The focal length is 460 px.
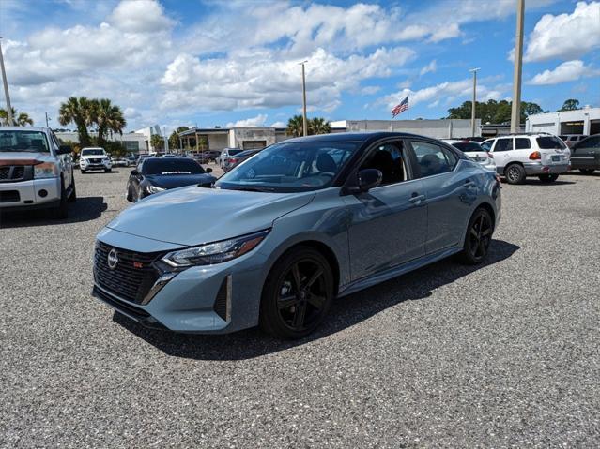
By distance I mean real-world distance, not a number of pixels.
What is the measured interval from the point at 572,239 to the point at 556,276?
2.14 m

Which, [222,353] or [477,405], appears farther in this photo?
[222,353]

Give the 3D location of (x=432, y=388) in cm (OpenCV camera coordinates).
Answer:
(81, 100, 280)

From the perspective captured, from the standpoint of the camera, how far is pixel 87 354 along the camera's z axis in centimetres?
332

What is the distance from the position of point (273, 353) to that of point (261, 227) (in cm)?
92

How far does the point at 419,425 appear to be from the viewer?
245 centimetres

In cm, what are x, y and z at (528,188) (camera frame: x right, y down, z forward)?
(700, -109, 1409)

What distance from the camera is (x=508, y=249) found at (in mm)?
6168

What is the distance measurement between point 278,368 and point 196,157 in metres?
50.4

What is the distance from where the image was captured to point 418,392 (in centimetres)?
276

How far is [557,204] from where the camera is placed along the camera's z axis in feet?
34.2

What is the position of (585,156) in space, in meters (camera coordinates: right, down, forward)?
(10.79, -2.59, 17.36)

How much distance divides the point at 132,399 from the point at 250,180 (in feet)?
7.27

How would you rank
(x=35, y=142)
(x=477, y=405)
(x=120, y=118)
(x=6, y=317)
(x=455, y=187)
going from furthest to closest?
(x=120, y=118)
(x=35, y=142)
(x=455, y=187)
(x=6, y=317)
(x=477, y=405)

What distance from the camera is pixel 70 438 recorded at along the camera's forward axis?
2.39 m

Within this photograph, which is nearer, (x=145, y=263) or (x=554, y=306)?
(x=145, y=263)

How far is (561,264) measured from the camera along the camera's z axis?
541 cm

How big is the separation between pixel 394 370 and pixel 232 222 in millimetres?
1470

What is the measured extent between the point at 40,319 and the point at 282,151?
2685 millimetres

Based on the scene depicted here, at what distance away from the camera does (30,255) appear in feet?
20.9

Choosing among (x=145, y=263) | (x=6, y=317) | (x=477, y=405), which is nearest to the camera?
(x=477, y=405)

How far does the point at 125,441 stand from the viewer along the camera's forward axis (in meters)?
2.35

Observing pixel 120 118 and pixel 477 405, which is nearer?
pixel 477 405
